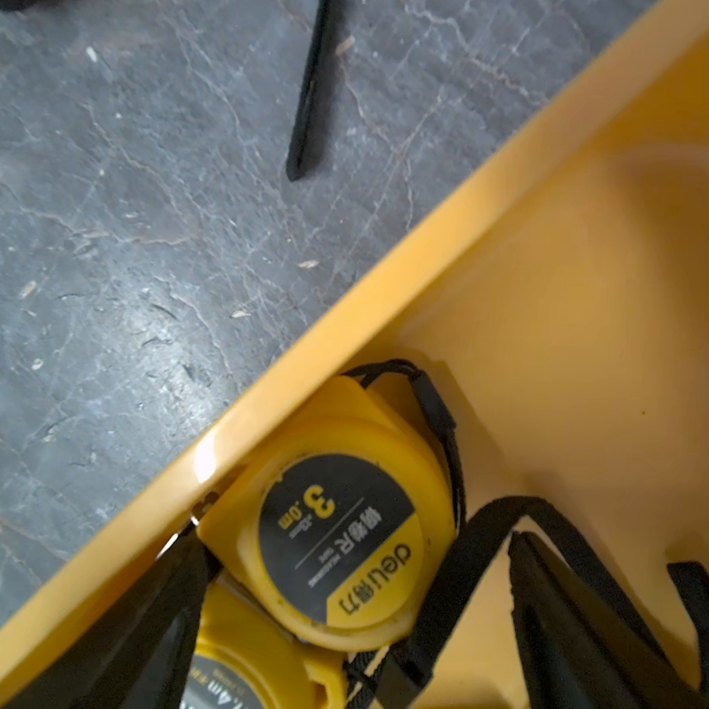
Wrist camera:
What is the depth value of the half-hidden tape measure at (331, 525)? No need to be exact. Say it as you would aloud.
Ninety-five millimetres
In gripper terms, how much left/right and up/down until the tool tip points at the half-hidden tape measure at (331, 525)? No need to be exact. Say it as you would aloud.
Left six millimetres and up nine millimetres
